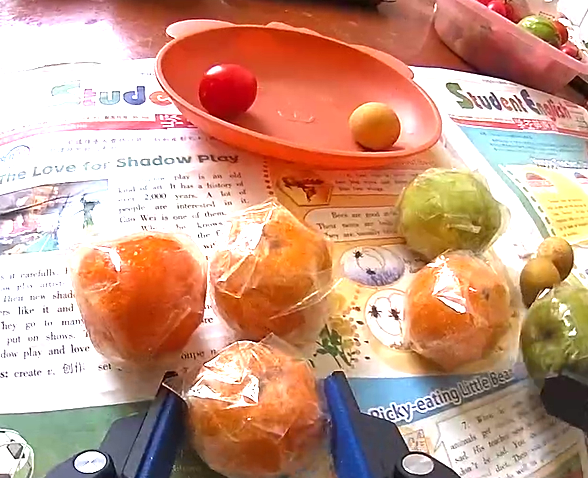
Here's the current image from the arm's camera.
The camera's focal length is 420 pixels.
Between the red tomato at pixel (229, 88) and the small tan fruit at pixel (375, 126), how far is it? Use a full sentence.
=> Taking depth into account, the small tan fruit at pixel (375, 126) and the red tomato at pixel (229, 88) are 0.076 metres apart.
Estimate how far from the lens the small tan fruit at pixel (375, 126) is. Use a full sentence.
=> The depth at the small tan fruit at pixel (375, 126) is 0.211 metres.
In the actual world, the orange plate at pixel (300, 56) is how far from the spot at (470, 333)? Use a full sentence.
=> Measured point to point, the orange plate at pixel (300, 56) and the spot at (470, 333) are 0.206 metres apart.
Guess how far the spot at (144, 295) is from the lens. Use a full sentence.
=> As far as I can tell, the spot at (144, 295) is 0.102 metres from the camera.
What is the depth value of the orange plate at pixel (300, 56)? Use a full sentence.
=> The estimated depth of the orange plate at pixel (300, 56) from the camera is 0.259 metres.
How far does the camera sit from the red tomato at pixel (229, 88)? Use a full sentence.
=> The depth of the red tomato at pixel (229, 88) is 0.197 metres.
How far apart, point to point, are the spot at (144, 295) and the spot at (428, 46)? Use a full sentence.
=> The real-world distance between the spot at (144, 295) and the spot at (428, 46) is approximately 0.402 metres.
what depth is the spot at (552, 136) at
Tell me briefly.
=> The spot at (552, 136) is at a depth of 0.329 metres.
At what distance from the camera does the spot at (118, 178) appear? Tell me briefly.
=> The spot at (118, 178) sits 0.170 metres from the camera.
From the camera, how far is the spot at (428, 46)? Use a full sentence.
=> In camera coordinates, the spot at (428, 46) has a depth of 0.389 metres.
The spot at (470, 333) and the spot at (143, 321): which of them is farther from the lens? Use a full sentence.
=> Ranking the spot at (470, 333) and the spot at (143, 321) by depth, the farther comes out as the spot at (470, 333).
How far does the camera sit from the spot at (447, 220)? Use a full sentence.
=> The distance between the camera and the spot at (447, 220) comes out to 0.160 metres.
